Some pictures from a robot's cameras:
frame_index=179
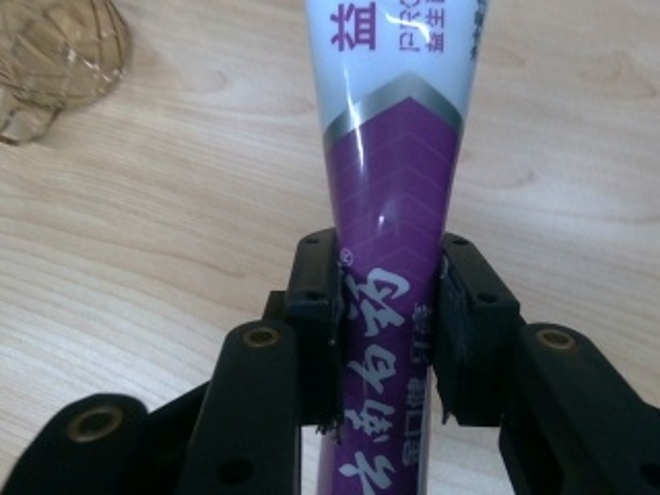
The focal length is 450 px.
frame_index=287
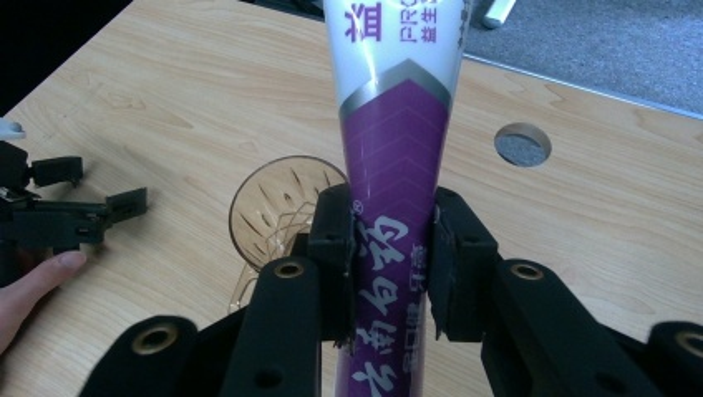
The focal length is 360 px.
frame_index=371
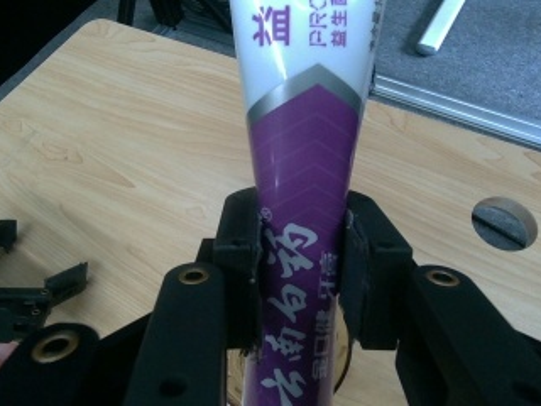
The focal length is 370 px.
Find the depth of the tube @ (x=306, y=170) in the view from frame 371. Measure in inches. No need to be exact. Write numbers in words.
three inches
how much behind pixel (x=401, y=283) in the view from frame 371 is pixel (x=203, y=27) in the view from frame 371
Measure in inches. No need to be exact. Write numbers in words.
fifty-three inches
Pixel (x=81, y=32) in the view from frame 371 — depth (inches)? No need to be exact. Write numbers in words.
twenty inches
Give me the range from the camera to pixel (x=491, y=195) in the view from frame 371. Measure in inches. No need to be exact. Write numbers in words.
thirteen inches
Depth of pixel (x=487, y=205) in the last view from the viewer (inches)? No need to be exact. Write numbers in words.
thirteen inches
